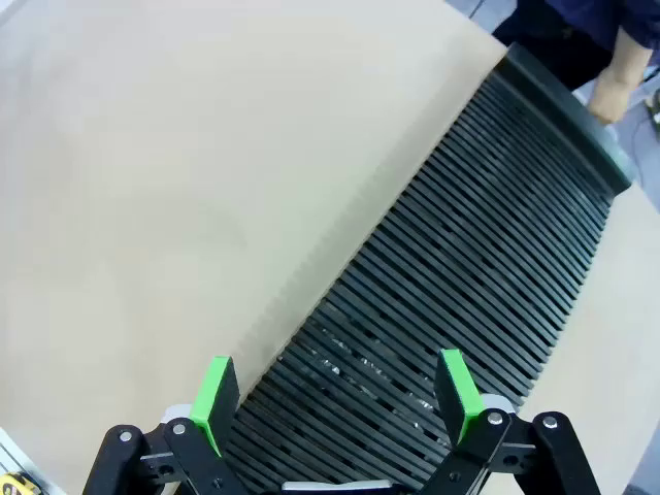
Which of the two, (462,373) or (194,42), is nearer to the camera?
(462,373)

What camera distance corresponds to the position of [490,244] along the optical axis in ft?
0.87

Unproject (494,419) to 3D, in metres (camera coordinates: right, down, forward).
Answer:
(0.046, 0.046, 0.092)

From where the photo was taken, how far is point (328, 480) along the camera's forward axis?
224mm

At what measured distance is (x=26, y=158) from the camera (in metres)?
0.24

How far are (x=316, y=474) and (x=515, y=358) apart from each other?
0.17 metres

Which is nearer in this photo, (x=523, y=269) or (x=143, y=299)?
(x=143, y=299)

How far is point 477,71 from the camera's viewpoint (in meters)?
0.32

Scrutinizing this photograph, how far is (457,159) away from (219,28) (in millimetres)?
241

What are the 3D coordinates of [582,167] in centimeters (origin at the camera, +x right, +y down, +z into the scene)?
(24.2, -8.5, 29.4)

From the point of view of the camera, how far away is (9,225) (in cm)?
23.1

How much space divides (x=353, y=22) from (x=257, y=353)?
30.5cm

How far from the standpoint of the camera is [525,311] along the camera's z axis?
262mm

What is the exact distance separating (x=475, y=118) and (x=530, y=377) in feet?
0.71

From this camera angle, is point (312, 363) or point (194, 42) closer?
point (312, 363)

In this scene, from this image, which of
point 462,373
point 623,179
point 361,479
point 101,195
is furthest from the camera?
point 623,179

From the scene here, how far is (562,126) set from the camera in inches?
11.26

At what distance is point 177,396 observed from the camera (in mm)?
236

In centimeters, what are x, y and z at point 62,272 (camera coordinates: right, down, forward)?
(-20.8, 1.3, 23.5)

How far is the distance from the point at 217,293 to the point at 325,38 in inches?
9.44

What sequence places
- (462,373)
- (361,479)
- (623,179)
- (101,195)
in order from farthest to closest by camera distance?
(623,179) → (101,195) → (361,479) → (462,373)

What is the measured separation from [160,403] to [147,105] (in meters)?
0.23

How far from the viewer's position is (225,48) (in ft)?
0.93
